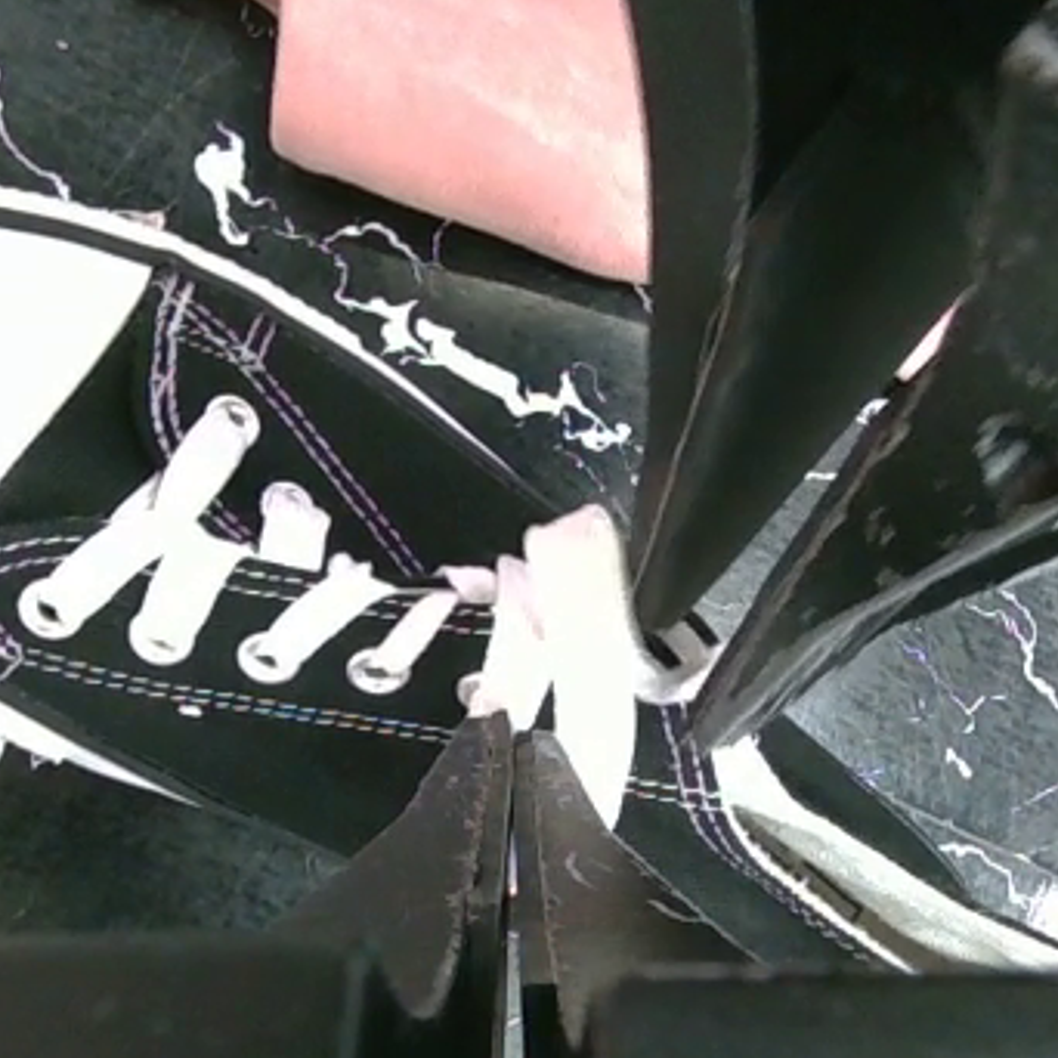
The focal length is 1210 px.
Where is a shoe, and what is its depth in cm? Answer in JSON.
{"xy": [122, 499], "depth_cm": 18.8}
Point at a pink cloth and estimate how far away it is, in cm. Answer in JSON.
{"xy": [459, 78], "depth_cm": 22.6}
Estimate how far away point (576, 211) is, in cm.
23.7
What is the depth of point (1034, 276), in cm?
8.1
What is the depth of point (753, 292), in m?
0.121
